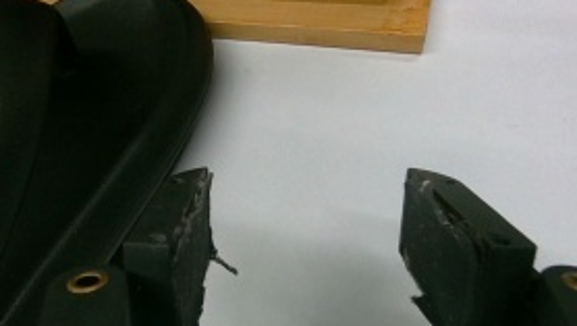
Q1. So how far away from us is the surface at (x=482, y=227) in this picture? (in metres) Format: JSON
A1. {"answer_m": 0.075}

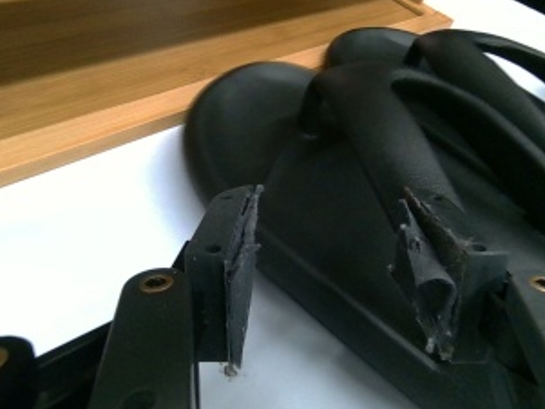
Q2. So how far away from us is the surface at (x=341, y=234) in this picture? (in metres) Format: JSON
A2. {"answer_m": 0.166}

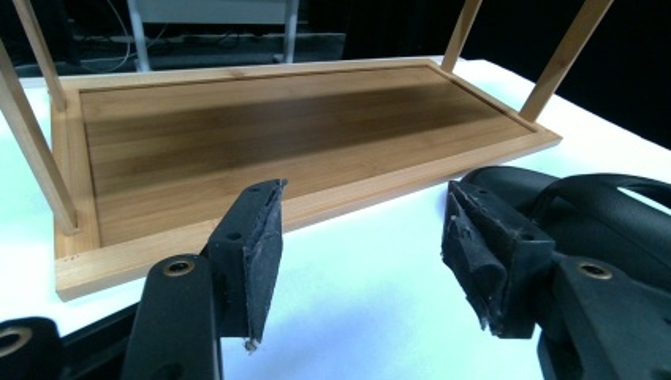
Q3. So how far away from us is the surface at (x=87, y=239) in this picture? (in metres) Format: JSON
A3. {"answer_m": 0.186}

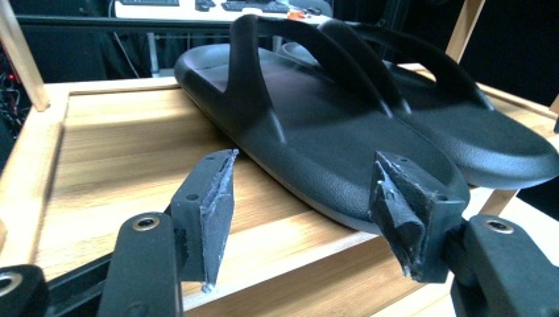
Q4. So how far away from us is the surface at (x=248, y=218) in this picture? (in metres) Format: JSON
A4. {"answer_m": 0.139}

